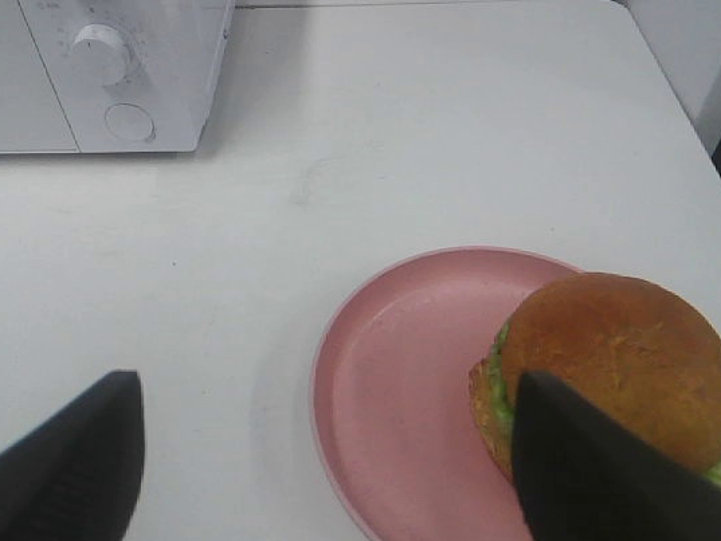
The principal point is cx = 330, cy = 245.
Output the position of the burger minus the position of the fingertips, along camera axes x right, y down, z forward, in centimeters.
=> (12.7, 1.1, 17.5)
